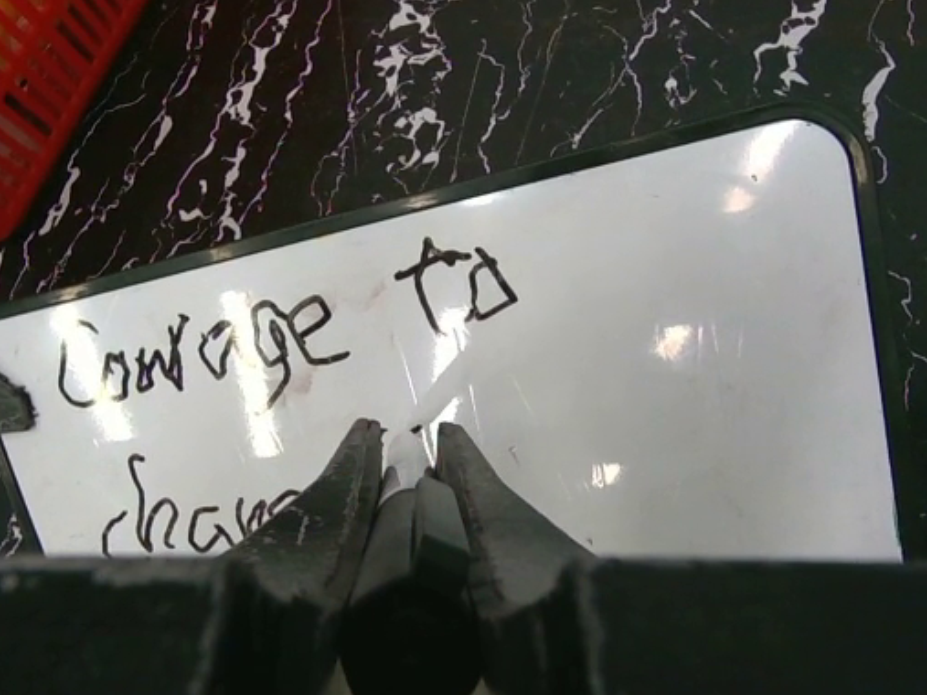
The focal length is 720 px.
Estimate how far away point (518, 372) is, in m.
0.216
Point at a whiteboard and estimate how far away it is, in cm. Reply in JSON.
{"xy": [644, 333], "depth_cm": 20.5}
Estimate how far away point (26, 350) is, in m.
0.252
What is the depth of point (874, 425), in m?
0.198
